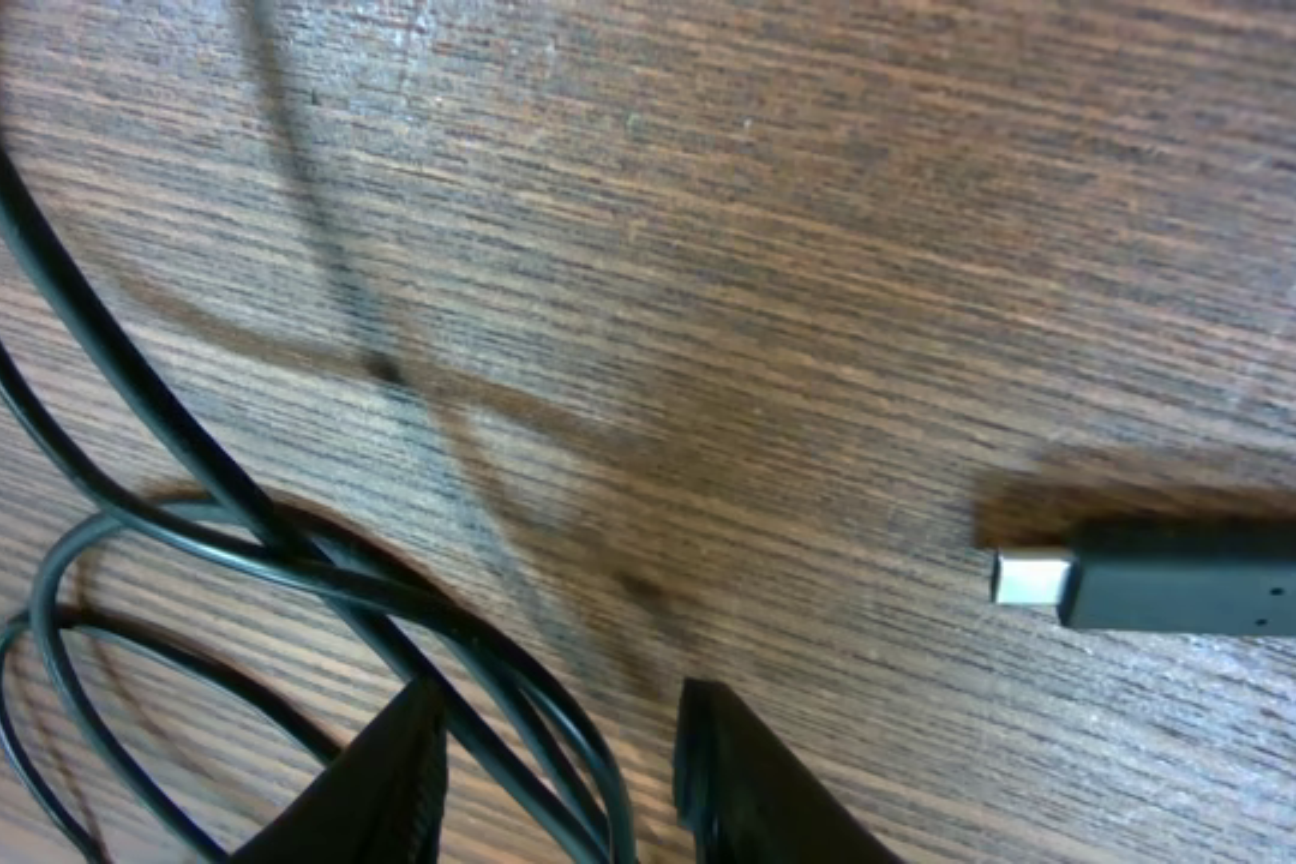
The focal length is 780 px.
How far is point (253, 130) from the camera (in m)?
0.089
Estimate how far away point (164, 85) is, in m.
0.090
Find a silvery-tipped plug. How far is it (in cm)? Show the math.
Pixel: (1182, 579)
Opposite edges: (1170, 517), (1170, 632)
Size in the image = 632 - 517 = 115 px
Physical size ≈ 1.1 cm
Depth = focal length × physical size / size in the image = 780 × 1.1 / 115 = 7.5 cm
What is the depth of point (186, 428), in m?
0.090
